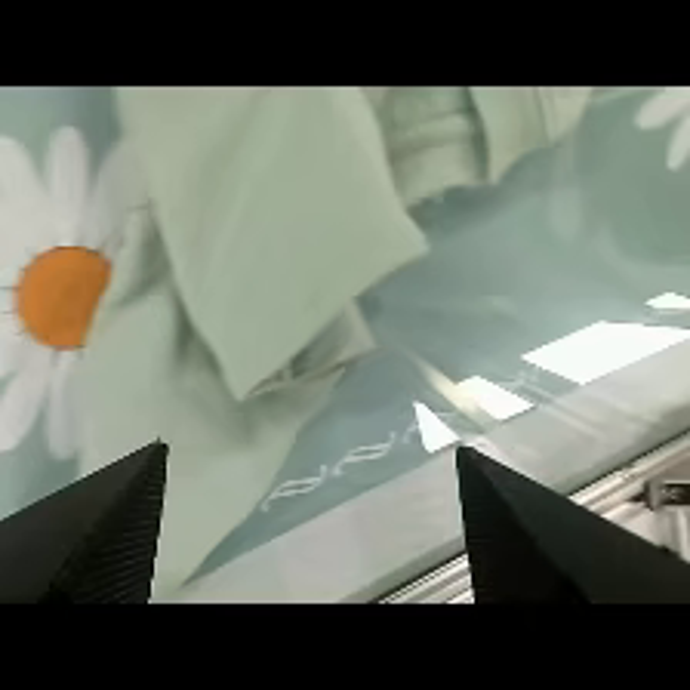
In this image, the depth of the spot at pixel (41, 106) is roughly 26 centimetres.
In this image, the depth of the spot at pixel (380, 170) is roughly 30 centimetres.
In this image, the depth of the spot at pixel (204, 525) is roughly 32 centimetres.
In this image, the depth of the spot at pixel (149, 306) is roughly 29 centimetres.
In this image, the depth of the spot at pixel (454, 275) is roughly 33 centimetres.
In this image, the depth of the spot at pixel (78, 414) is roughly 29 centimetres.
